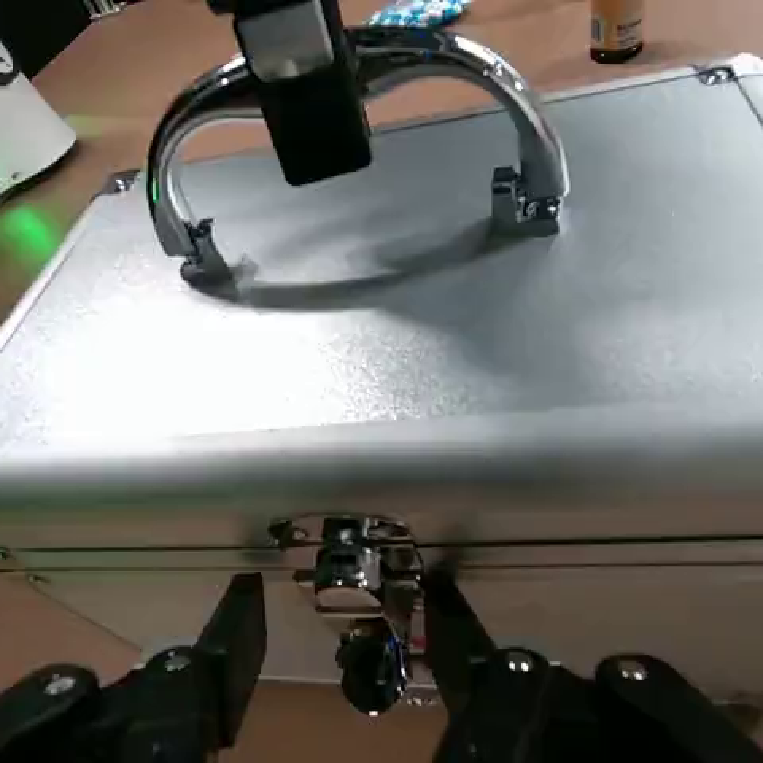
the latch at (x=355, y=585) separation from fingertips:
26 millimeters.
